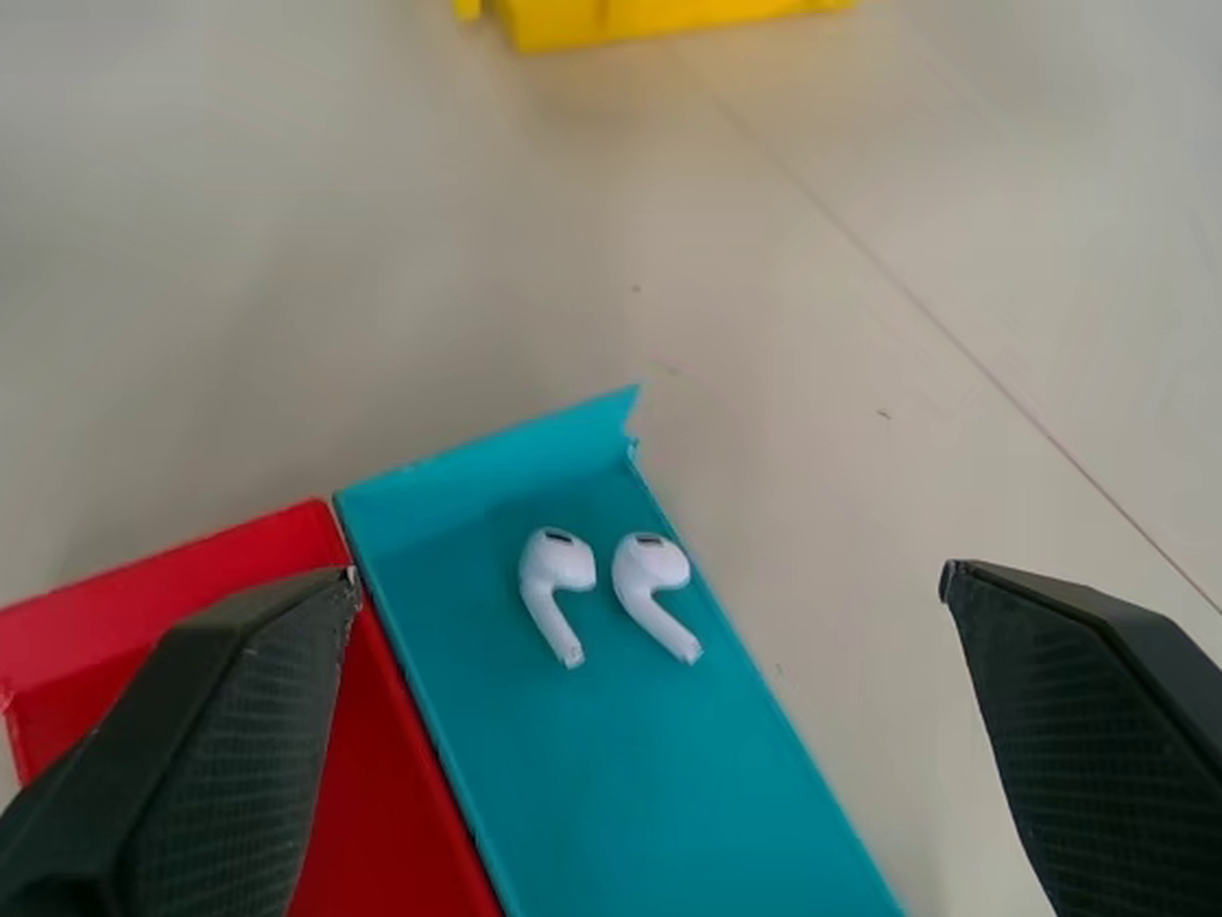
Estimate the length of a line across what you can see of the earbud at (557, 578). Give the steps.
True span: about 3.3 cm
Endpoints: (557, 529), (557, 656)
Span in the image = 656 - 529 = 127 px
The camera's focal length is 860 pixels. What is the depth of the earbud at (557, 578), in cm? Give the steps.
Distance from the camera = focal length * true span / span in the image = 860 * 3.3 / 127 = 22.3 cm
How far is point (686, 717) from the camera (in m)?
0.217
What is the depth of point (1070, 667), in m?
0.077
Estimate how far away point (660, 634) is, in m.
0.222
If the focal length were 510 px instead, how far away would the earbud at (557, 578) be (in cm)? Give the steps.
Distance from the camera = focal length * true span / span in the image = 510 * 3.3 / 127 = 13.3 cm
